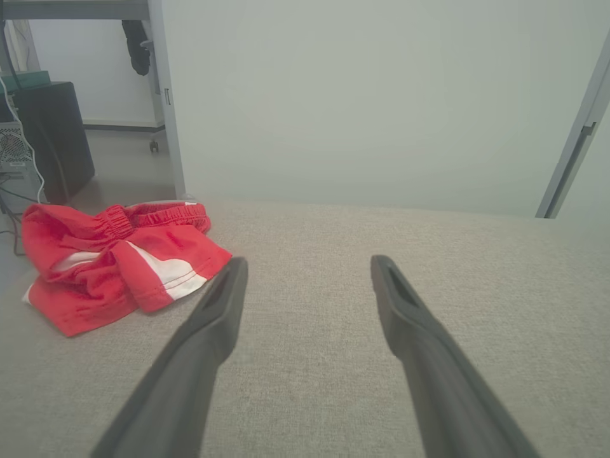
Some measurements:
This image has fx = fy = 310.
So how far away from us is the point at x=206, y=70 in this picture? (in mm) Approximately 676 mm.
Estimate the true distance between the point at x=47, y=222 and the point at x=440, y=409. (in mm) Roughly 367 mm in a straight line.
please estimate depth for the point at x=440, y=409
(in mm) It's 59 mm away.
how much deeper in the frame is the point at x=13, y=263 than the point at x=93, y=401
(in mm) 864 mm more distance.
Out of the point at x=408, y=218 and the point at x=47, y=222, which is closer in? That's the point at x=47, y=222.
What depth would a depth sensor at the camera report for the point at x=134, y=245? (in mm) It's about 292 mm away.
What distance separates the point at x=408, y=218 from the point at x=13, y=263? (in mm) roughly 1323 mm
